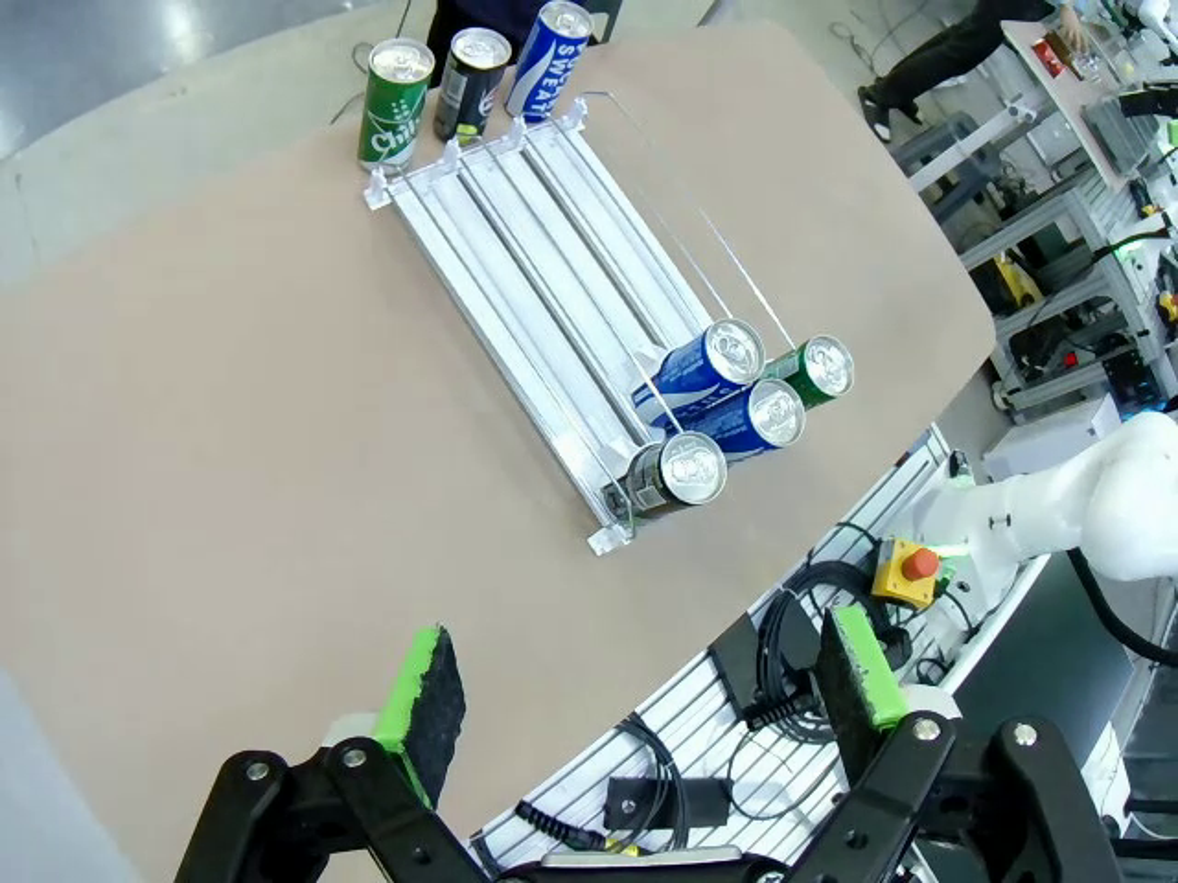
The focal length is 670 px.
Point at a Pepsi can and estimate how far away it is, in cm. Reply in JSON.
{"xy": [709, 368], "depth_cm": 47.4}
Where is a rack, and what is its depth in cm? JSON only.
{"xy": [571, 293], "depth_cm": 59.5}
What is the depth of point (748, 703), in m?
0.73
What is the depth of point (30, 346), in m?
0.41
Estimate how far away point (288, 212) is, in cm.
52.0
